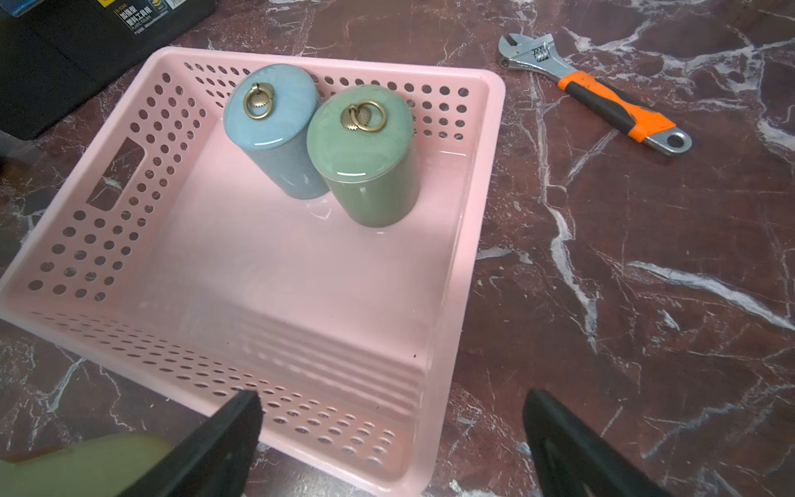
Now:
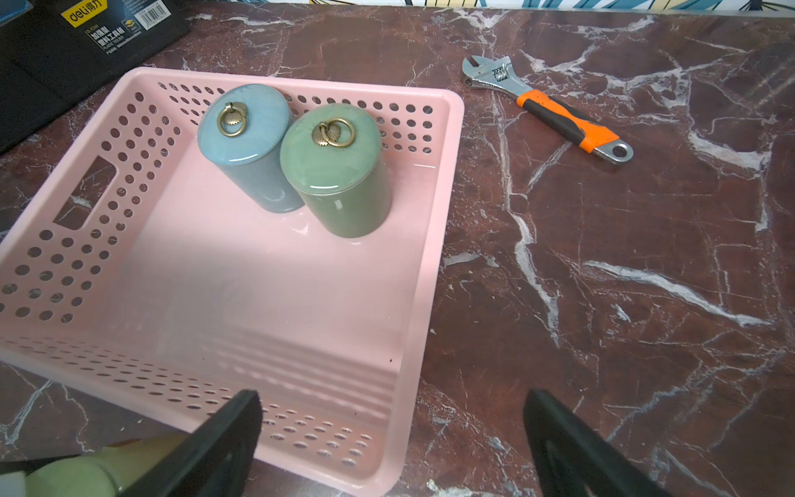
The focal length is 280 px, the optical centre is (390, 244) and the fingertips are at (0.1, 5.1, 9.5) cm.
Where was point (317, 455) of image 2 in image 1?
[342, 452]
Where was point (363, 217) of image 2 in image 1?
[388, 206]
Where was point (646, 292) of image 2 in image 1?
[699, 298]
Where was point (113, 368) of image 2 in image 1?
[143, 349]
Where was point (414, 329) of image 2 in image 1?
[446, 326]
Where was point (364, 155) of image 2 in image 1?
[395, 141]
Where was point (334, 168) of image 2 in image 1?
[363, 154]
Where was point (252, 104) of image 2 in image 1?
[279, 85]
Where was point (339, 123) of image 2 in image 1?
[370, 106]
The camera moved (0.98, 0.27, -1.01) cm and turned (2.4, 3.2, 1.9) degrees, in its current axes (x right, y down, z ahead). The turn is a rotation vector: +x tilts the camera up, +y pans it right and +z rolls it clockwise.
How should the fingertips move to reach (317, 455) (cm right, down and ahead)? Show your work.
In image 1: (342, 452)
Lens distortion: small
With the camera's turn undone = (342, 452) rotated by (-2.4, -3.2, -1.9) degrees = (331, 475)
Shift in y = 475 - 455 = 20 px
Pixels from centre = 475 - 244 = 231 px
Depth = (focal length * move down - pixels from centre * move ahead) / shift = (280 * 0.27 - 231 * (-1.01)) / 20 = (75.6 - (-233.31)) / 20 = 308.91 / 20 = 15.4 cm
Right of the camera ≈ -4.0 cm
Down from the camera ≈ 10.9 cm
From the fingertips = (right, down, depth) - fingertips = (-4.0, 10.9, 15.4) - (0.1, 5.1, 9.5) = (-4.1, 5.8, 5.9) cm
Between the fingers? no
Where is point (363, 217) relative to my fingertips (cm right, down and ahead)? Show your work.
In image 1: (388, 206)
Lens distortion: small
With the camera's turn undone = (388, 206) rotated by (-2.4, -3.2, -1.9) degrees = (371, 218)
Shift in x = 371 - 363 = 8 px, too small to triangulate
Depth ≈ 24.7 cm
Right of the camera ≈ -2.4 cm
Down from the camera ≈ -2.2 cm
From the fingertips = (right, down, depth) - fingertips = (-2.4, -2.2, 24.7) - (0.1, 5.1, 9.5) = (-2.5, -7.3, 15.2) cm
Between the fingers? no
